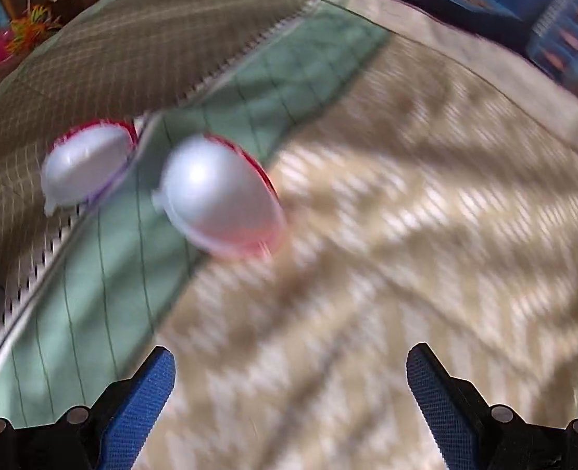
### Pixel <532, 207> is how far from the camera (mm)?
That's 189 mm.

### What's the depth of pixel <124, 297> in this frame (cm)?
It's 15.9 cm away.

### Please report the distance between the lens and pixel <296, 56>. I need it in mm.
Pixel <296, 56> sits about 240 mm away.

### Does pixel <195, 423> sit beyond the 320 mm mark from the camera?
No

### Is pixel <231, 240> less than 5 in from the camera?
No

